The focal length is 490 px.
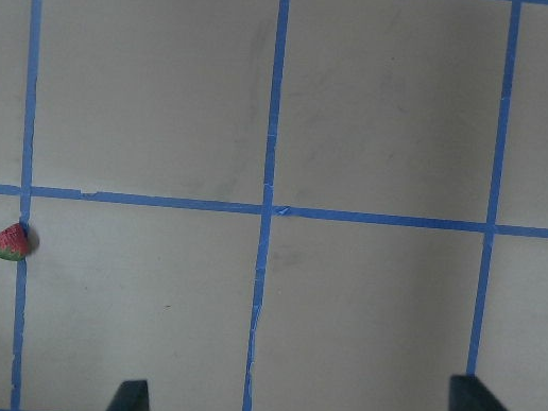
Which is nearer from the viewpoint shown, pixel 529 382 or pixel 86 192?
pixel 86 192

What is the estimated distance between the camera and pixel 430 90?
0.509 m

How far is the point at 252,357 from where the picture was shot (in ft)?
1.693

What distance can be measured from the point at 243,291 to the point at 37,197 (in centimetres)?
22.9

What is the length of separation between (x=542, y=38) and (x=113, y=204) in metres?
0.468

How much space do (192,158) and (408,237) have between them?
237 millimetres

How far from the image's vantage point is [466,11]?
0.505m

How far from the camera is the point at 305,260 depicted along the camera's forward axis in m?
0.513

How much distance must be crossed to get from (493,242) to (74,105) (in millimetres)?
452

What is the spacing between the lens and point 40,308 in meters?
0.496

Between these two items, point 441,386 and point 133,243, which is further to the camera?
point 441,386

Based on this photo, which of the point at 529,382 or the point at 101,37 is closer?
the point at 101,37

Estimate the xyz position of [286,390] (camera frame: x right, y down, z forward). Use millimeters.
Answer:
(13, 196, 521)

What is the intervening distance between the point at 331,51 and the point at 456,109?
14.1 centimetres

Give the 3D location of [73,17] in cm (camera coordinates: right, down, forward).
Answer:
(-19.6, -18.4, 47.8)

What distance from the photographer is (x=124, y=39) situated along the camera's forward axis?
48.3cm

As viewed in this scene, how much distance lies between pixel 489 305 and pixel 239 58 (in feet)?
1.202

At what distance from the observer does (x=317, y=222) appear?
1.675 ft

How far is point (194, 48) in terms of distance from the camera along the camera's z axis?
1.603ft

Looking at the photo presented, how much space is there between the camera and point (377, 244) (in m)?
0.517

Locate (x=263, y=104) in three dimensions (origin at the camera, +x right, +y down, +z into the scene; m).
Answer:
(-0.010, -0.101, 0.498)
